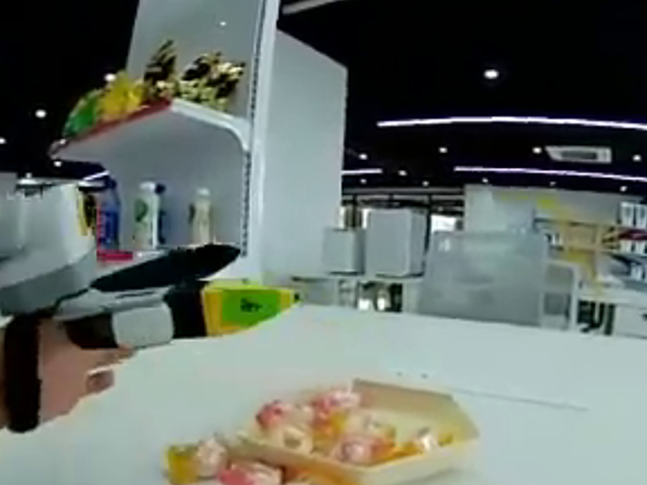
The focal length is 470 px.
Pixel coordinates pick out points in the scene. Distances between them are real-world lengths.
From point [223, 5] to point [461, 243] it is 3.8 ft.
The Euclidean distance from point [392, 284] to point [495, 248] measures 4.2 ft.
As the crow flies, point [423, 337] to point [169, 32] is 4.5 ft.
